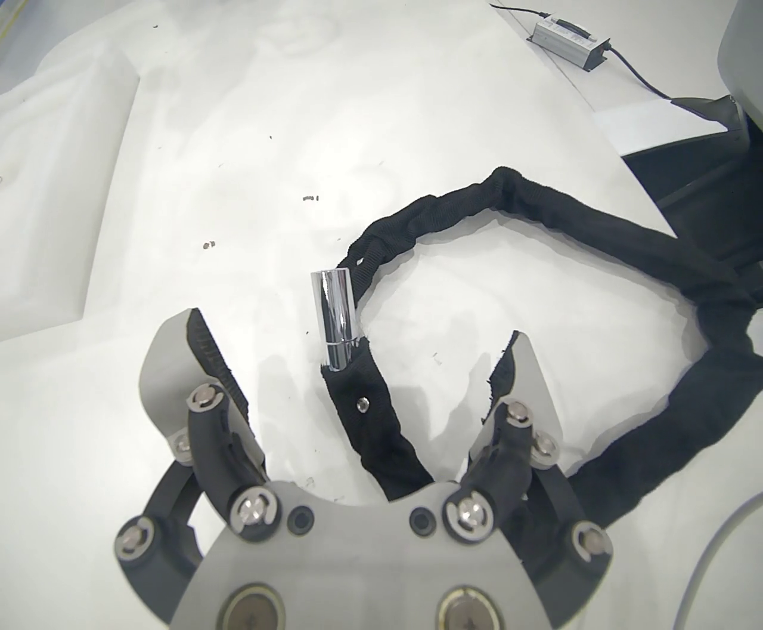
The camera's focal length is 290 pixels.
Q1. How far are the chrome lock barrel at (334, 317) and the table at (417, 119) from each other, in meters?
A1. ~0.182 meters

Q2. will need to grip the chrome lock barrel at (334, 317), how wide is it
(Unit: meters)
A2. ~0.017 meters

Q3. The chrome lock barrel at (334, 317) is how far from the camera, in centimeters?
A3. ~12.5 centimeters

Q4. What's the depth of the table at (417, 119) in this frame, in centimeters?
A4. ~21.2 centimeters

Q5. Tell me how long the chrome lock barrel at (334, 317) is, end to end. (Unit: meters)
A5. ~0.043 meters

